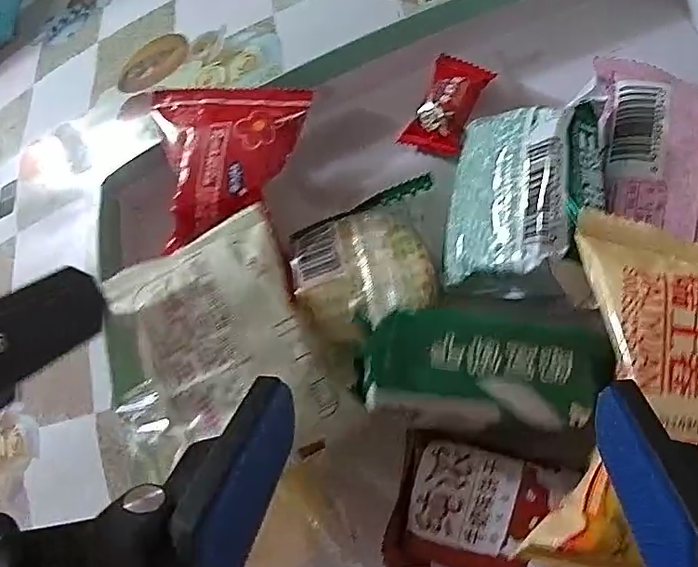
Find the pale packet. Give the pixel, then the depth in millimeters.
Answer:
(207, 324), 172 millimeters

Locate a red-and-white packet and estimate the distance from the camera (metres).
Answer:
[486, 510], 0.161 metres

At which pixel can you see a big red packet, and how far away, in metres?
[226,157], 0.209 metres

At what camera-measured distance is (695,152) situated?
0.506ft

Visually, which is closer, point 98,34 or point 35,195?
point 35,195

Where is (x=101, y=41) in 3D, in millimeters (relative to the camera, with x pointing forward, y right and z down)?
(343, -177, -160)

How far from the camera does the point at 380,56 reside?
23.3 cm

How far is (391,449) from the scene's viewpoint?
0.661ft

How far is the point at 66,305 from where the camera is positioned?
0.12m

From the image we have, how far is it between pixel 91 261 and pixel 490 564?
0.24m

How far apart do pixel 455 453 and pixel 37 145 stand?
12.80 inches

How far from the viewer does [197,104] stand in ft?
0.73

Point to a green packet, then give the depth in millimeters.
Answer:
(486, 362), 153 millimeters

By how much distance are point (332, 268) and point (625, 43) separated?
160 millimetres

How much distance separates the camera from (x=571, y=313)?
155 millimetres

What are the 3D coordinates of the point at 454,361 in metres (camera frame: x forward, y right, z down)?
(0.155, 0.029, 0.022)

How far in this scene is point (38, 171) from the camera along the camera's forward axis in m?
0.33

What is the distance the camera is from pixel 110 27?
1.133 ft

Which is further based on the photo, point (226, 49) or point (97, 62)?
point (97, 62)

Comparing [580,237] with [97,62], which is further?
[97,62]

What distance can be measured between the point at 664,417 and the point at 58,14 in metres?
0.48
